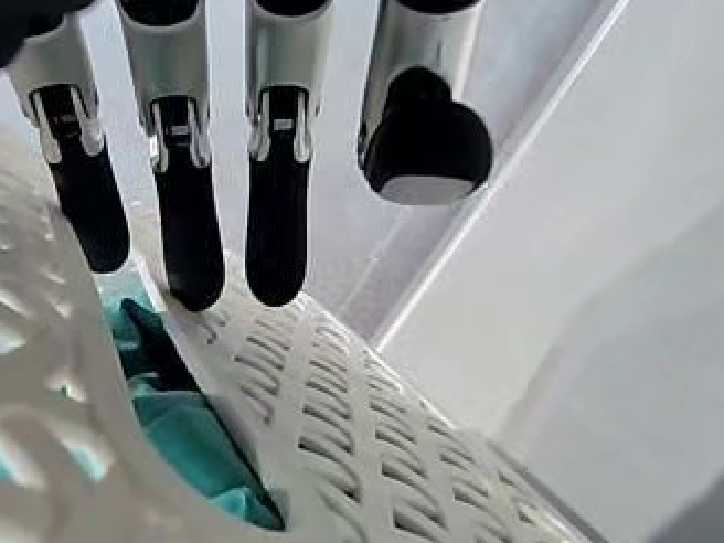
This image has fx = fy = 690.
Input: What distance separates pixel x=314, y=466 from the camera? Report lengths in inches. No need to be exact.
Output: 5
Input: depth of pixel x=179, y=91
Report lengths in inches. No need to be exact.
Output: 5
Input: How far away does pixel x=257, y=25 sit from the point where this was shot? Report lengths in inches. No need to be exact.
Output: 5
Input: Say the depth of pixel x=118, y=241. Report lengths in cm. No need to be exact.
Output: 15
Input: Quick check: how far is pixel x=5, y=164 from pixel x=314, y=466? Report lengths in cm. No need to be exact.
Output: 11
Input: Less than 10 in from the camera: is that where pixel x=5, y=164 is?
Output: yes
